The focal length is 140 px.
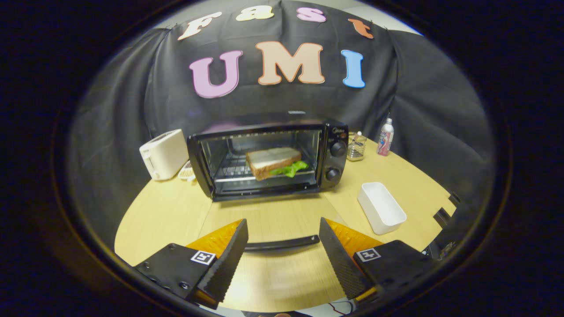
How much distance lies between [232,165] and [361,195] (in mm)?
348

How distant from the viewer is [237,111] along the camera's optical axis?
66.6 centimetres

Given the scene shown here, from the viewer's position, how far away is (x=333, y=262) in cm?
8.3

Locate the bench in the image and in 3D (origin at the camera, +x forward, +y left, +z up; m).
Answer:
(167,211), at (0.273, 0.320, -0.147)

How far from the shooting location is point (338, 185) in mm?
381

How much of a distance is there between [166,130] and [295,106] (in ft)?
2.58

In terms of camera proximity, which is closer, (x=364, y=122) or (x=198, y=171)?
(x=198, y=171)

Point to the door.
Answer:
[273, 215]

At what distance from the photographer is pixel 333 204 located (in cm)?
31.5

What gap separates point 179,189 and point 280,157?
0.34m

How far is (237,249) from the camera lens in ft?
0.32

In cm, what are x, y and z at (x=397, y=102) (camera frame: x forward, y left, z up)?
(72.6, -83.2, 52.4)

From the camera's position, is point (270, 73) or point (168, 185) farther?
point (270, 73)

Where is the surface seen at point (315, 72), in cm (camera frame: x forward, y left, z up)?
(60.9, -15.9, 55.9)

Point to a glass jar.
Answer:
[356, 146]

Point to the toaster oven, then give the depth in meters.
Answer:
[269, 158], 0.310 meters

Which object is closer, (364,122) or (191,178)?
(191,178)

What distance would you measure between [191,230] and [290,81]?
0.79 m

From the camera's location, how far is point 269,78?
592 mm

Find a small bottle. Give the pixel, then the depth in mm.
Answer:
(385, 137), 510 mm

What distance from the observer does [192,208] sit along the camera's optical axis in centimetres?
29.7

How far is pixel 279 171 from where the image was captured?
30.2cm

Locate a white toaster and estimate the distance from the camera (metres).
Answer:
(164,153), 0.369 metres
